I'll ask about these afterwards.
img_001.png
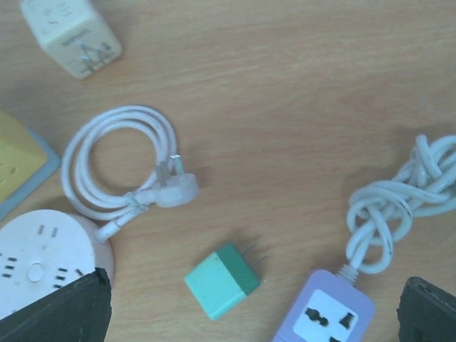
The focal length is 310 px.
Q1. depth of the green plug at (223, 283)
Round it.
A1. 23 cm

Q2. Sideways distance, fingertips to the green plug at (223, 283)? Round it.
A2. Left by 2 cm

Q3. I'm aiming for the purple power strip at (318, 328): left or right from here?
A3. Right

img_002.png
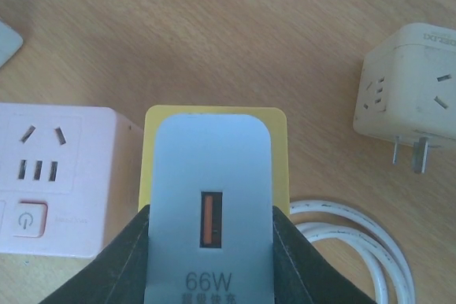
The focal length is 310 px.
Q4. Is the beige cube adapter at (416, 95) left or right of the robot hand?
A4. Right

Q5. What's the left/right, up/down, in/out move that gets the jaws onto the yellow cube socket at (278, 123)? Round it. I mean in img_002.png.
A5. Right by 3 cm, up by 1 cm and forward by 4 cm

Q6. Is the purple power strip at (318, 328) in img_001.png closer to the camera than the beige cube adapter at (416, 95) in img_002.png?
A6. No

